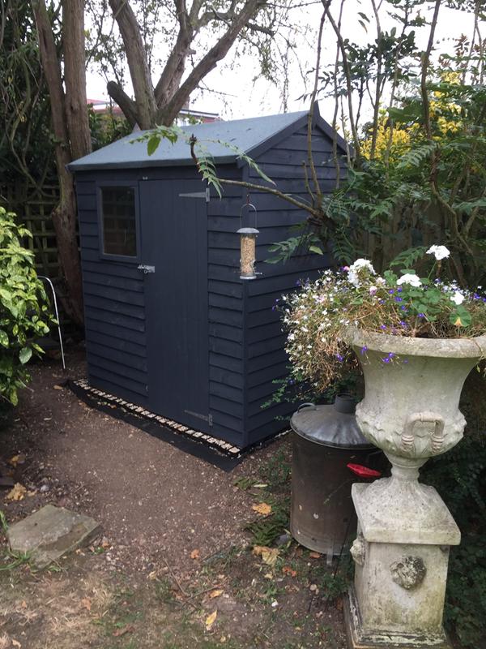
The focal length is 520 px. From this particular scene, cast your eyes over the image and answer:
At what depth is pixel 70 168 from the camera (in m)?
4.78

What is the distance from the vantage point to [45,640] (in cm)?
231

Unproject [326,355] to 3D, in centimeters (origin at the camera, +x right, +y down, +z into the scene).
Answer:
(37, 14, 227)

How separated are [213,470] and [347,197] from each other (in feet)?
6.81

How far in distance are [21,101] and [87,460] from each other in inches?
165

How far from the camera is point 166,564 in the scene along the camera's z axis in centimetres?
281

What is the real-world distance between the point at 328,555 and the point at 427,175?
6.96ft

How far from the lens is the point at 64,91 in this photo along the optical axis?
18.3 feet

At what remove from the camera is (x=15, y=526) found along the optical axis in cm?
305

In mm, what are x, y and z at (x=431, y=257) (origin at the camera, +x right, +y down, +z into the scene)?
(1067, -379, 2947)

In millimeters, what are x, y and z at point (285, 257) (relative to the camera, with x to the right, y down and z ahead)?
(263, -414, 3219)

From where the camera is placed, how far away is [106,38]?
709 cm

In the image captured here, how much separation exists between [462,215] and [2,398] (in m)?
3.56

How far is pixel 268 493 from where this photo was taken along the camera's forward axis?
339cm

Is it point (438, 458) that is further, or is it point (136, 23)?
point (136, 23)

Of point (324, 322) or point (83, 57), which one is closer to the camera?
point (324, 322)

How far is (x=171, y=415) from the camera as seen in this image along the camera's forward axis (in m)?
4.36

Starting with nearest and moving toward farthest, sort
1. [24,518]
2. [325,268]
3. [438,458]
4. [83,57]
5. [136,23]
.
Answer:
1. [438,458]
2. [24,518]
3. [325,268]
4. [83,57]
5. [136,23]

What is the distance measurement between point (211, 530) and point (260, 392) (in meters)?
1.12

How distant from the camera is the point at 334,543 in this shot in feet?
9.02

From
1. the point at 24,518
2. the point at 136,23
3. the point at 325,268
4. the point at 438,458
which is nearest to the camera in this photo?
the point at 438,458

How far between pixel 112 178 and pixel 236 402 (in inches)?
85.3

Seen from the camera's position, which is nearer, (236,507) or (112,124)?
(236,507)
